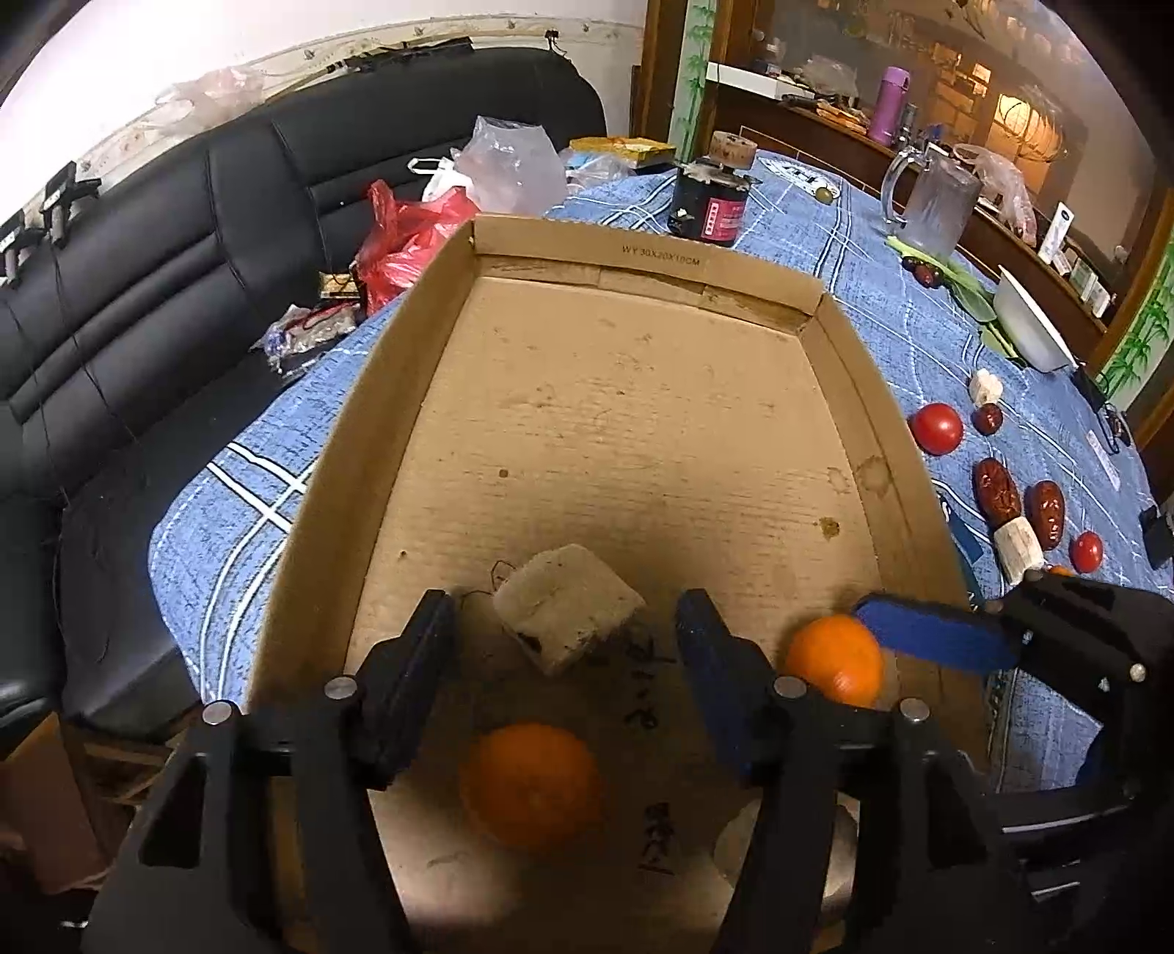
Width across the white chunk at <564, 601>, please. In mm, please.
Answer: about 28mm
Of the two, the white chunk at <564, 601> and the cardboard tray, which one is farther back?
Answer: the cardboard tray
